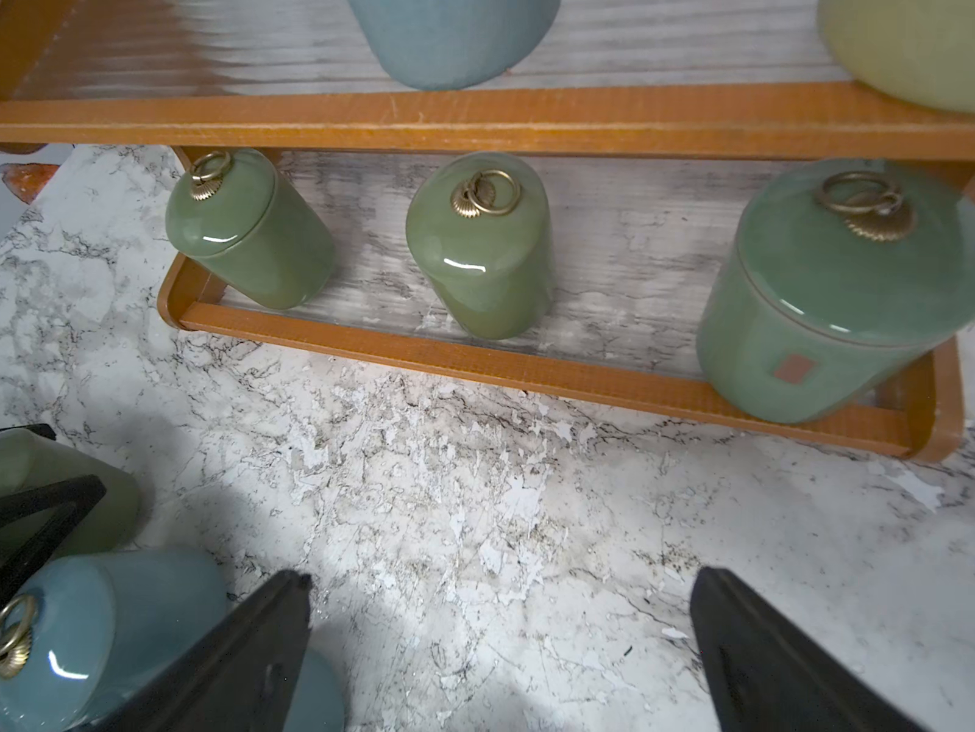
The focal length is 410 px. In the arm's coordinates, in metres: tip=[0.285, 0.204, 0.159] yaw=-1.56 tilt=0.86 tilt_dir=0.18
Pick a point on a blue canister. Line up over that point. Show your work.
Blue canister: at (445, 44)
Going straight down, the gripper lands at: (545, 563)
Error right in the image: about -0.011 m
Error up in the image: about 0.149 m
Image right, in the arm's axes = (cos(yaw), sin(yaw)) = (cos(-1.56), sin(-1.56)) = (0.011, -1.000)
Image up, in the arm's axes = (-sin(yaw), cos(yaw)) = (1.000, 0.011)
Move = error right * image right + error up * image up = -0.011 * (0.011, -1.000) + 0.149 * (1.000, 0.011) = (0.149, 0.013) m
Goal = tip + move = (0.285, 0.204) + (0.149, 0.013) = (0.434, 0.217) m
Length of the move = sqrt(0.149^2 + 0.013^2) = 0.150 m
Already lined up (within 0.02 m)? 0.150 >= 0.02, so no
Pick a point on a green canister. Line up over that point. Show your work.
Green canister: at (859, 270)
Going straight down, the gripper lands at: (545, 563)
Error right in the image: about 0.120 m
Error up in the image: about 0.091 m
Image right, in the arm's axes = (cos(yaw), sin(yaw)) = (cos(-1.56), sin(-1.56)) = (0.011, -1.000)
Image up, in the arm's axes = (-sin(yaw), cos(yaw)) = (1.000, 0.011)
Move = error right * image right + error up * image up = 0.120 * (0.011, -1.000) + 0.091 * (1.000, 0.011) = (0.092, -0.119) m
Goal = tip + move = (0.285, 0.204) + (0.092, -0.119) = (0.377, 0.085) m
Length of the move = sqrt(0.092^2 + (-0.119)^2) = 0.150 m
Already lined up (within 0.02 m)? 0.150 >= 0.02, so no
